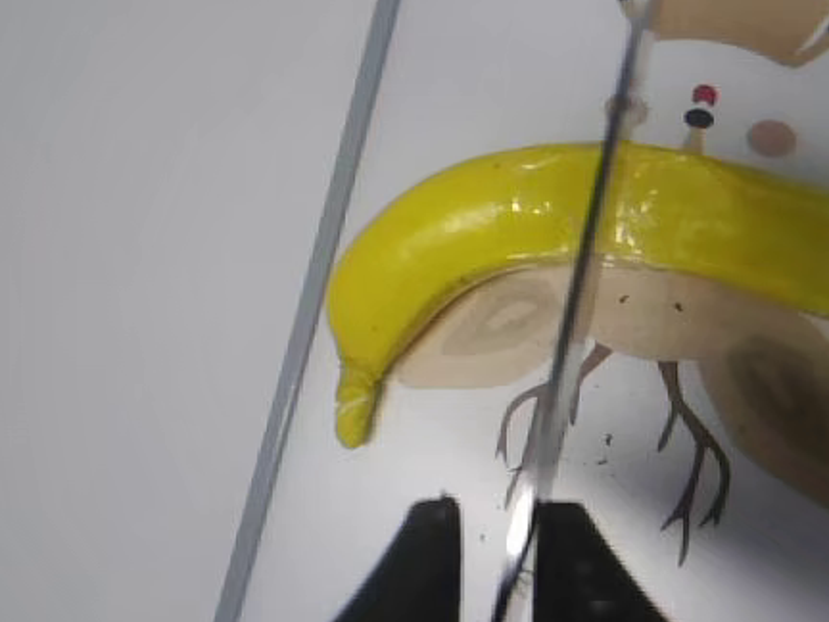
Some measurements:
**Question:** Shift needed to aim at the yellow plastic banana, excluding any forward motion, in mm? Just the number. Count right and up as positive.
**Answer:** (81, 7)

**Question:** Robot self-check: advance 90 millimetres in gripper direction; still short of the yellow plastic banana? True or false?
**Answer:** True.

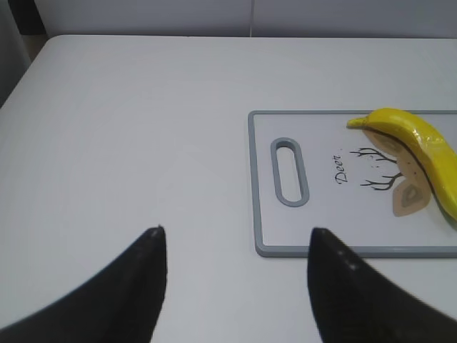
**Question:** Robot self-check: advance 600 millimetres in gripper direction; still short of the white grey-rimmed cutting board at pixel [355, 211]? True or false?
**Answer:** False.

